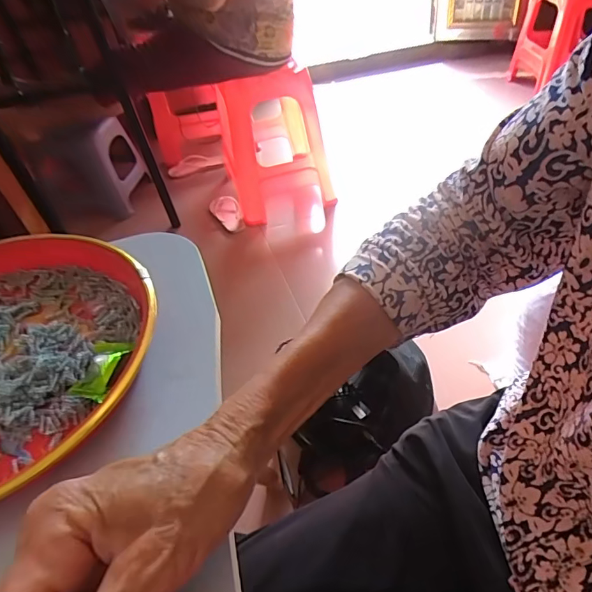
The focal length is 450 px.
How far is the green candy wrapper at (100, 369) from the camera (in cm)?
28.9
